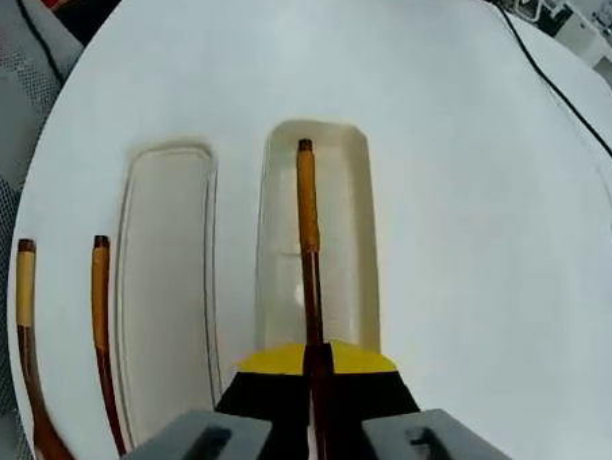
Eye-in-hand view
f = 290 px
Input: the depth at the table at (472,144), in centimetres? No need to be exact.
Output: approx. 18 cm
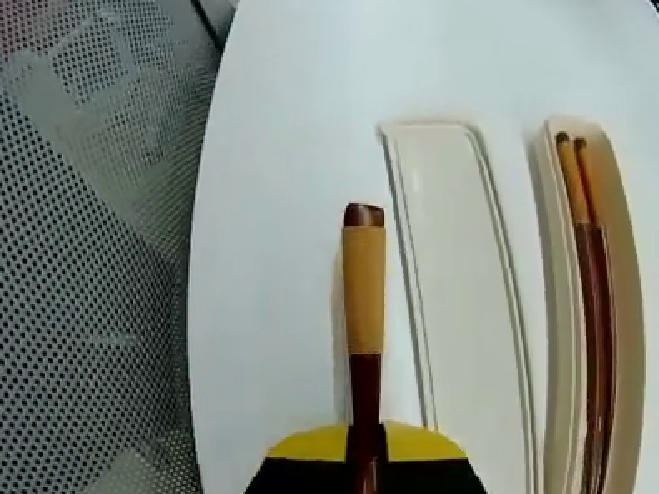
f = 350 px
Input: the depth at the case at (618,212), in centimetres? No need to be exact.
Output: approx. 15 cm
